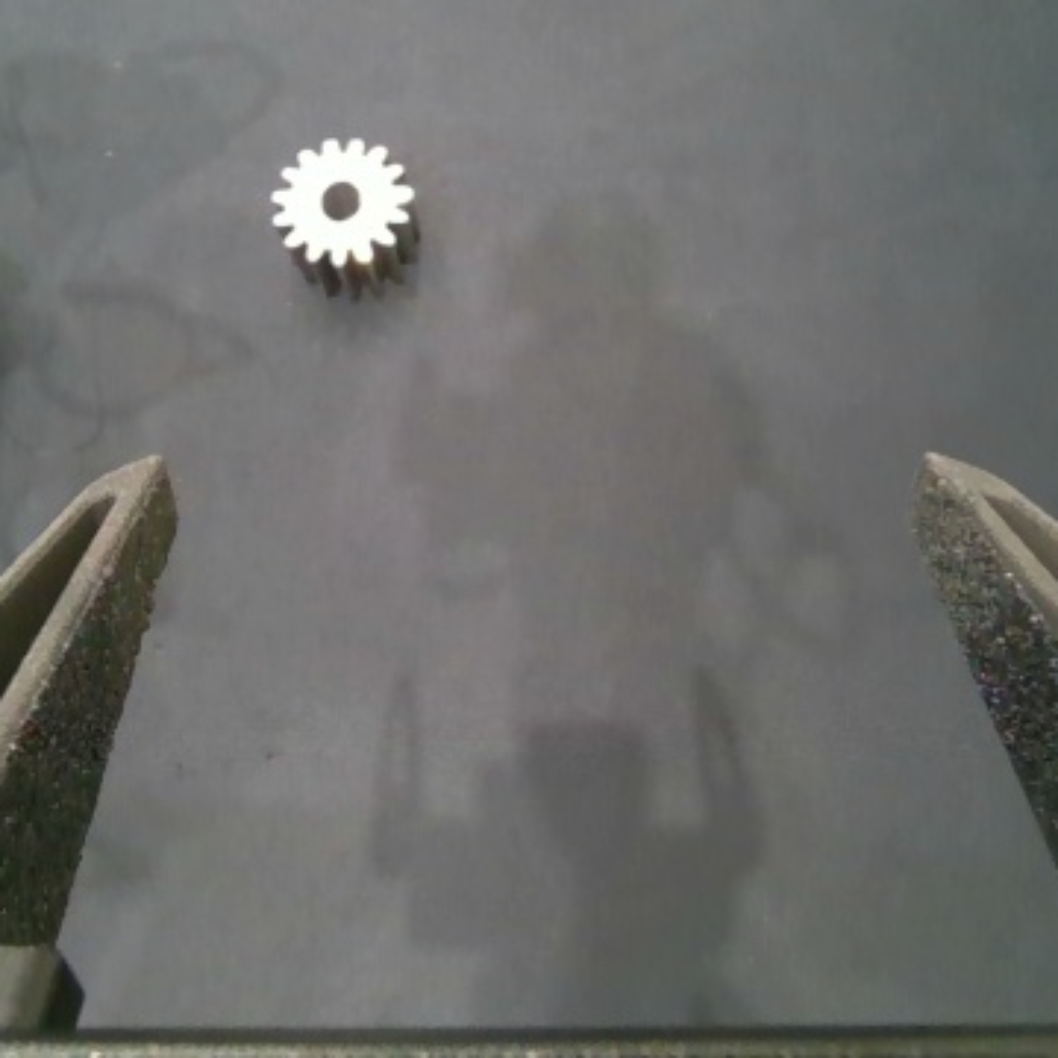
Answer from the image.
Is the blunt-toothed gear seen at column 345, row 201 narrow enough relative to a 2 cm gripper opening? Write 1 for yes and 0 for no. -> 0
If the camera stays put, does the blunt-toothed gear need to go right or left to end up horizontally centred? -> Right.
